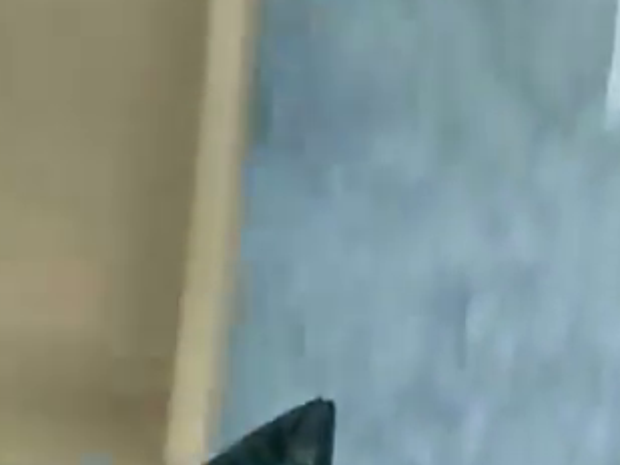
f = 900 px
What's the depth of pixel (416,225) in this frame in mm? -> About 195 mm.
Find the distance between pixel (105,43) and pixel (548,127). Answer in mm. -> Estimated: 95 mm.
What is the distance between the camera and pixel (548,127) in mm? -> 193 mm, roughly.
